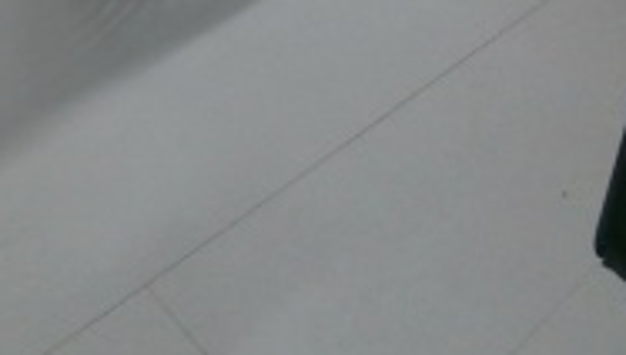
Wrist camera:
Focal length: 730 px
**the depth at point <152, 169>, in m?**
Looks like 0.259 m.

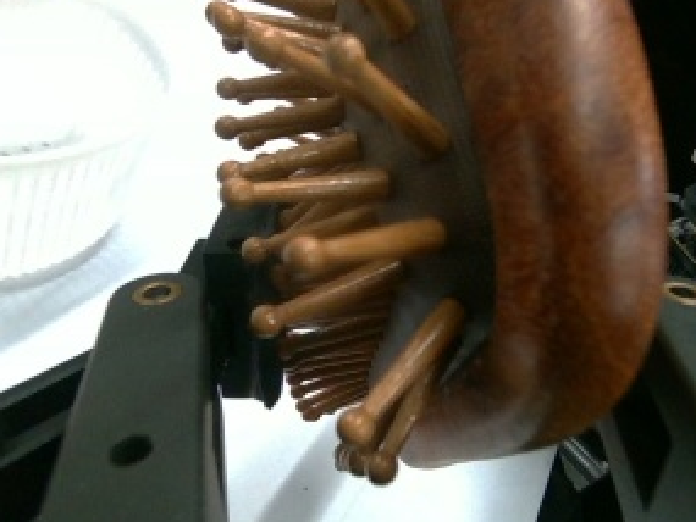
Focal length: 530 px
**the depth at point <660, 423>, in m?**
Looks like 0.073 m.

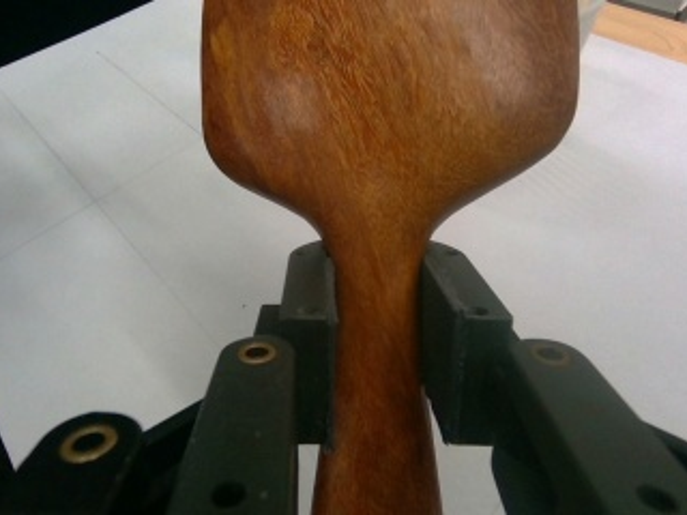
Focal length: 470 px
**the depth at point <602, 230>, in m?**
Looks like 0.278 m.

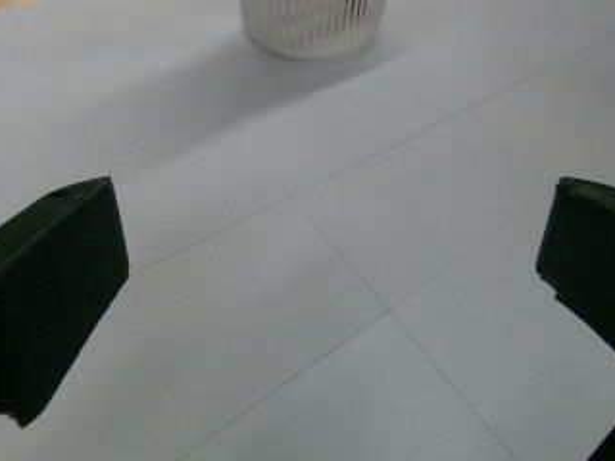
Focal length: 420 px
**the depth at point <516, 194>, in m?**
Looks like 0.285 m.

